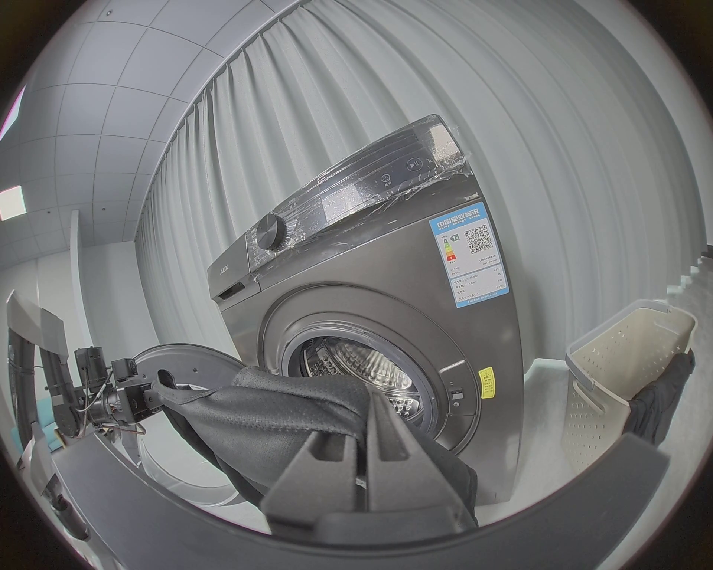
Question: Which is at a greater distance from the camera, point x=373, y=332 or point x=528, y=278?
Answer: point x=528, y=278

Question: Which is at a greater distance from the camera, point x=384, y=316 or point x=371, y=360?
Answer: point x=371, y=360

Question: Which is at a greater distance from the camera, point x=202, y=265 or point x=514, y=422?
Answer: point x=202, y=265

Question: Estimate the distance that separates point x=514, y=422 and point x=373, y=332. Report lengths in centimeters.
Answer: roughly 27.7 cm

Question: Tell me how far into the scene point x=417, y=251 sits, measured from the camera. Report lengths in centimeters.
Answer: roughly 22.4 cm

